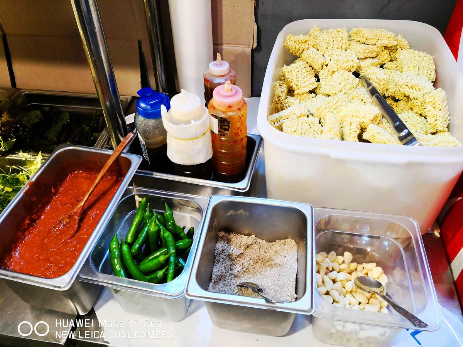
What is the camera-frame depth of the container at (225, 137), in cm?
70.5
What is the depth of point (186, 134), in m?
0.679
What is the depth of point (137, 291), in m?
0.521
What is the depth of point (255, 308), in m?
0.492
